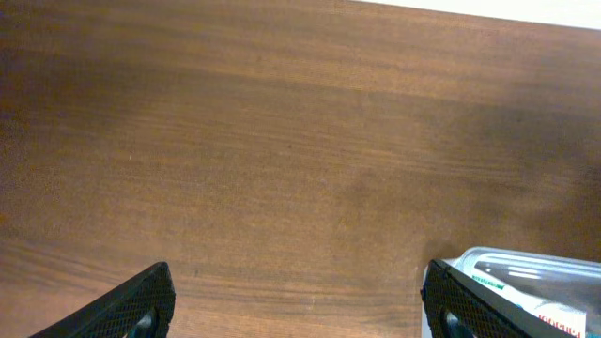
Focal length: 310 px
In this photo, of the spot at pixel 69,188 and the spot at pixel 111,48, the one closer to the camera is the spot at pixel 69,188.
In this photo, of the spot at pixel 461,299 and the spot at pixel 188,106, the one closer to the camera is the spot at pixel 461,299.
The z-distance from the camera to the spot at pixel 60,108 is 14.6 in.
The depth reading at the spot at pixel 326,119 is 15.0 in.
